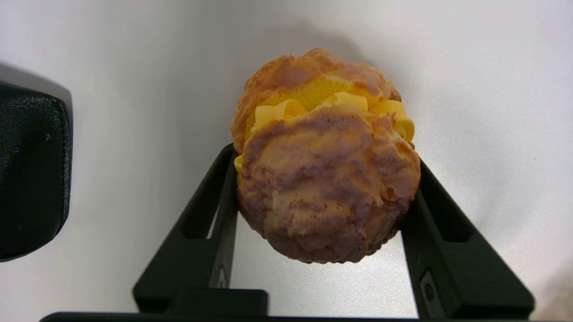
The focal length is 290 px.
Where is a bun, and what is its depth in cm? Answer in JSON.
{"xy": [327, 179], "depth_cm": 8.7}
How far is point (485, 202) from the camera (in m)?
0.149
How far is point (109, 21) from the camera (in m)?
0.129
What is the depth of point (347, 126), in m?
0.087
